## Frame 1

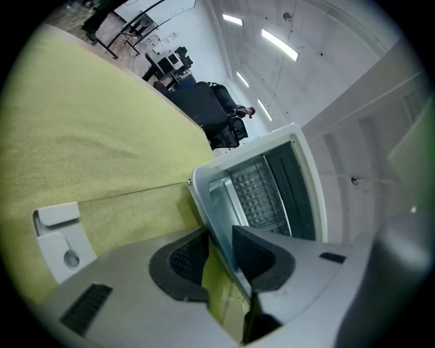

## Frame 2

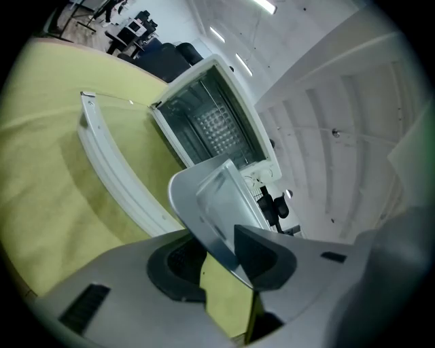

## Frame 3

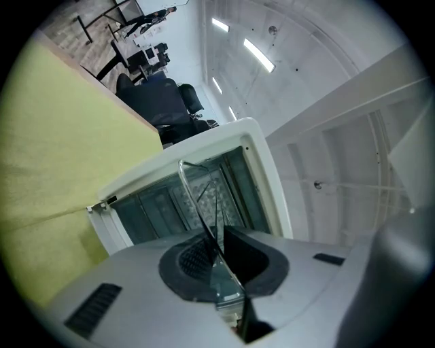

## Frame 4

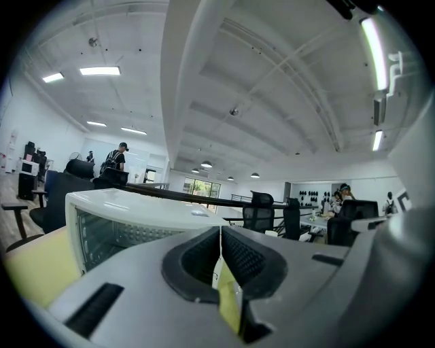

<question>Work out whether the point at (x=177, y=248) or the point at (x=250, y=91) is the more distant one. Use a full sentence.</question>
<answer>Between the point at (x=250, y=91) and the point at (x=177, y=248), the one that lies farther from the camera is the point at (x=250, y=91).</answer>
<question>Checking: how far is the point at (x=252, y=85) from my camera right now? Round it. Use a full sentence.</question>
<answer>Looking through the camera, the point at (x=252, y=85) is about 184 cm away.</answer>
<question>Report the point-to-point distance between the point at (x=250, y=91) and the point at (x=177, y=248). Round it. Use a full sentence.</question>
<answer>The Euclidean distance from the point at (x=250, y=91) to the point at (x=177, y=248) measures 291 cm.</answer>
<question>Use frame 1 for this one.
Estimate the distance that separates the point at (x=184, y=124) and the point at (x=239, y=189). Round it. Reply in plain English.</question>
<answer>Straight-line distance, the point at (x=184, y=124) to the point at (x=239, y=189): 36 cm.</answer>
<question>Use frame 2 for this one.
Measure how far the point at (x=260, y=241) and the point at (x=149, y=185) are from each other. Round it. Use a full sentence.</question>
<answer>Measured point to point, the point at (x=260, y=241) and the point at (x=149, y=185) are 22 cm apart.</answer>
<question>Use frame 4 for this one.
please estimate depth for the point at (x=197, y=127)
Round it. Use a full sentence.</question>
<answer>Seen from the camera, the point at (x=197, y=127) lies at a depth of 362 cm.</answer>
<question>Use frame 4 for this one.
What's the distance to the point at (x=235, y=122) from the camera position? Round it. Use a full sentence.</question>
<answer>Along the camera's viewing axis, the point at (x=235, y=122) is 322 cm out.</answer>
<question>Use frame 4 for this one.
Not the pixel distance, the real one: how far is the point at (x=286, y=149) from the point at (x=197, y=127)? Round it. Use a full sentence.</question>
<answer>Between the point at (x=286, y=149) and the point at (x=197, y=127), the distance is 400 cm.</answer>
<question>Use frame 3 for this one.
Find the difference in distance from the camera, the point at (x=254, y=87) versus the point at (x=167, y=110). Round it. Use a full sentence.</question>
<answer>The depth of the point at (x=254, y=87) exceeds that of the point at (x=167, y=110) by 207 cm.</answer>
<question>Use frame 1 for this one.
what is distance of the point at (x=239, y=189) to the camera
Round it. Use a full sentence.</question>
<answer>The point at (x=239, y=189) is at a depth of 45 cm.</answer>
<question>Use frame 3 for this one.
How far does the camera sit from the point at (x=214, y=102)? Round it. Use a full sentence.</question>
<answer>The distance from the camera to the point at (x=214, y=102) comes out to 460 cm.</answer>
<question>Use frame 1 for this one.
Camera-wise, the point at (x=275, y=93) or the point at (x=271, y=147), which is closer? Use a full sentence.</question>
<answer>Between the point at (x=275, y=93) and the point at (x=271, y=147), the one more in the foreground is the point at (x=271, y=147).</answer>
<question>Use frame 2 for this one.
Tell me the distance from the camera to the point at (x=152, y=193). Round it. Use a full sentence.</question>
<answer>Along the camera's viewing axis, the point at (x=152, y=193) is 19 cm out.</answer>
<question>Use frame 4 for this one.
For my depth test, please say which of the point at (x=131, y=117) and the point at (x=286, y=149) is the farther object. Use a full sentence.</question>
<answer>Between the point at (x=131, y=117) and the point at (x=286, y=149), the object deeper in the scene is the point at (x=286, y=149).</answer>
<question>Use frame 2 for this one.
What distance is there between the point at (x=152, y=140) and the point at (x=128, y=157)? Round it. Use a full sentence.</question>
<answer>The actual distance between the point at (x=152, y=140) and the point at (x=128, y=157) is close to 10 cm.</answer>
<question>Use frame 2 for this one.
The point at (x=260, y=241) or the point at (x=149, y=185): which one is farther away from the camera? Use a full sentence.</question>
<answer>Of the point at (x=260, y=241) and the point at (x=149, y=185), the one sitting further away is the point at (x=149, y=185).</answer>
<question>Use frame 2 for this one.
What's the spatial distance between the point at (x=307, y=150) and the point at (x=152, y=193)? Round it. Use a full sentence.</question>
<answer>The distance separating the point at (x=307, y=150) and the point at (x=152, y=193) is roughly 456 cm.</answer>
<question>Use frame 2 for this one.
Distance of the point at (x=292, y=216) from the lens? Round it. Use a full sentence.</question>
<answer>Seen from the camera, the point at (x=292, y=216) lies at a depth of 450 cm.</answer>
